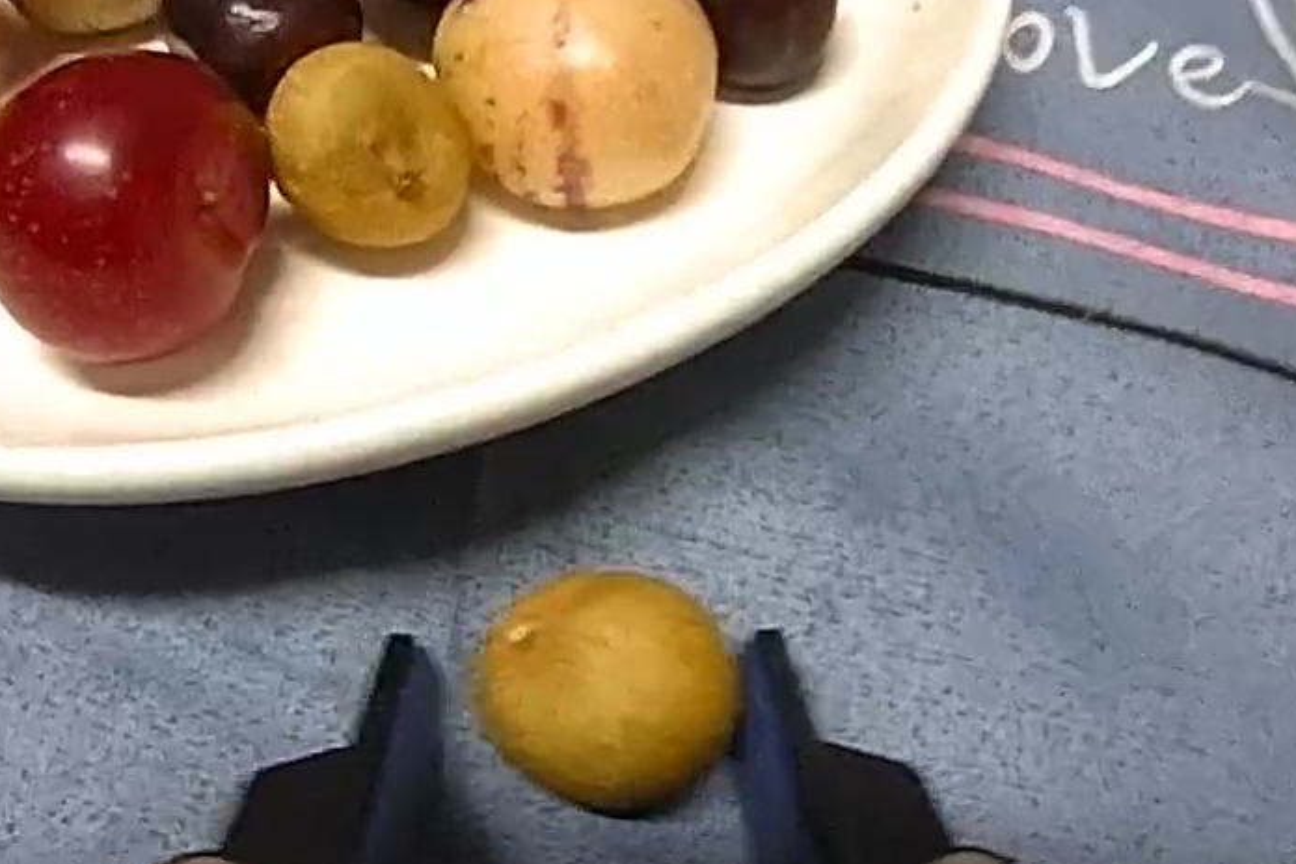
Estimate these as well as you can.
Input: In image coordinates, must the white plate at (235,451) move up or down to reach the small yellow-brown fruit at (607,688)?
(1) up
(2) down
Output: 2
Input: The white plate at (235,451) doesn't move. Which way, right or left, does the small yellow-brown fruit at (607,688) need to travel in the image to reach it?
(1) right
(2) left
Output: 2
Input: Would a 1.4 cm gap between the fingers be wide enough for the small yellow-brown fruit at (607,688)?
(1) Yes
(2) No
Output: 2
